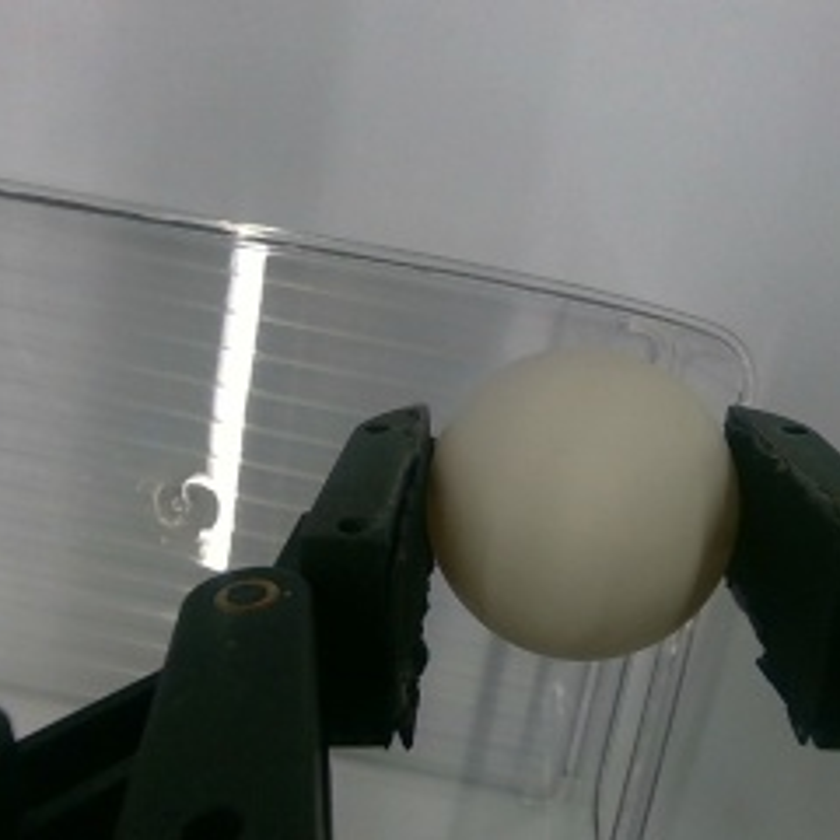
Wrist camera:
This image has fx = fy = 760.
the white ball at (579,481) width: 0.03 m.
